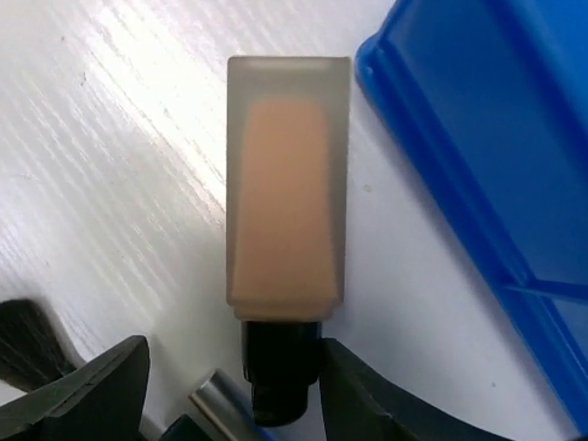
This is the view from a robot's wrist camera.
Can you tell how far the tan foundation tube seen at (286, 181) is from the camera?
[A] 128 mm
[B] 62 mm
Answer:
A
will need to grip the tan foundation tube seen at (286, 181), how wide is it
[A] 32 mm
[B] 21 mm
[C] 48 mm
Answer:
A
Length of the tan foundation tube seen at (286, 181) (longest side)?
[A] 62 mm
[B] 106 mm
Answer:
B
